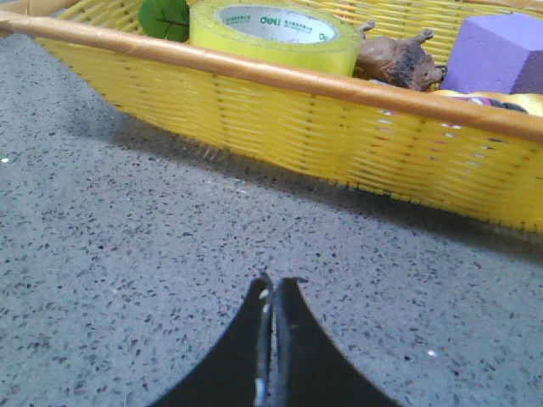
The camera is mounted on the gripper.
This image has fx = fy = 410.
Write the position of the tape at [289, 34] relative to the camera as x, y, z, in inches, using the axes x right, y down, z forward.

[0.4, -4.6, 12.0]

